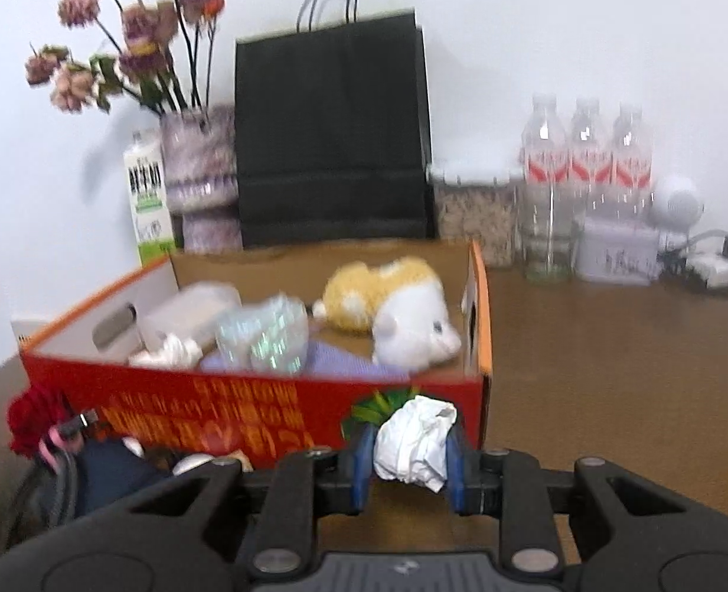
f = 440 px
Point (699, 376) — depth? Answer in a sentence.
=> In this image, the depth of point (699, 376) is roughly 27.3 cm.
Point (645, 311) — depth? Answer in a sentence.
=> In this image, the depth of point (645, 311) is roughly 38.9 cm.
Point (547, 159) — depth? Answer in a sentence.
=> In this image, the depth of point (547, 159) is roughly 52.2 cm.
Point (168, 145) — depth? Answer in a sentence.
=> In this image, the depth of point (168, 145) is roughly 57.5 cm.
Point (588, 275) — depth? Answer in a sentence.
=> In this image, the depth of point (588, 275) is roughly 48.5 cm.
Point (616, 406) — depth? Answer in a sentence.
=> In this image, the depth of point (616, 406) is roughly 25.9 cm.
